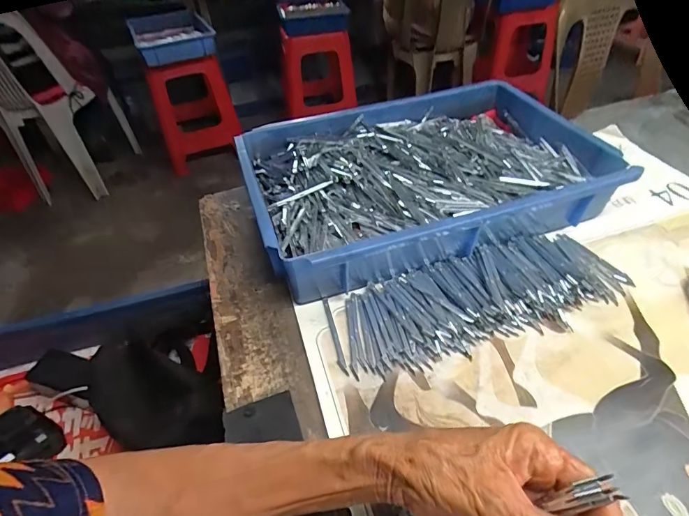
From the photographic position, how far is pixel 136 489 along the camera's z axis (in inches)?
10.05

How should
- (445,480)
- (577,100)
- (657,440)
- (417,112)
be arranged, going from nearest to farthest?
(445,480)
(657,440)
(417,112)
(577,100)

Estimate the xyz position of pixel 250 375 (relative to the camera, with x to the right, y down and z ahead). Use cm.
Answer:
(-8.8, 11.1, 37.4)

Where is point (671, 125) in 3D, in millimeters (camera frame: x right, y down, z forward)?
(558, -225, 674)

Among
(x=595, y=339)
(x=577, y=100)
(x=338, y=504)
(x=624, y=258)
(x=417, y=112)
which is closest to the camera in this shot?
(x=338, y=504)

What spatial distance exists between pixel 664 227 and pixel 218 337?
549 millimetres

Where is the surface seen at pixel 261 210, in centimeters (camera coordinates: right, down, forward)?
(-9.2, -5.3, 44.0)

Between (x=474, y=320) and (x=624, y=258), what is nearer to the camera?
(x=474, y=320)

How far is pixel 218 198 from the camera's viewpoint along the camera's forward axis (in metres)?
0.586

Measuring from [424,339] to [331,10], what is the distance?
6.286 ft

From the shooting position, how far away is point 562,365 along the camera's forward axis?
0.366 metres

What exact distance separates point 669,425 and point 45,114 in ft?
8.581

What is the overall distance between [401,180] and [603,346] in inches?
11.38

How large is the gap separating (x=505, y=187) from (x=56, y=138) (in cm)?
242.3

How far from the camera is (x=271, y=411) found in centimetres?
34.2

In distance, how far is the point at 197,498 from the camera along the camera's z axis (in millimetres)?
251

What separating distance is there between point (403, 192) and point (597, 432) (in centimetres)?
32.0

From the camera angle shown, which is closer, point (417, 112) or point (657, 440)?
point (657, 440)

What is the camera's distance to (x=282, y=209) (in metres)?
0.490

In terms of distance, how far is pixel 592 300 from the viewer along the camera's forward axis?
1.343ft

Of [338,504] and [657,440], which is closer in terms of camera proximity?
[338,504]

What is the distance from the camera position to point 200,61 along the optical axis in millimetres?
1685

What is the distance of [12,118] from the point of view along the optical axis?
205.4 centimetres
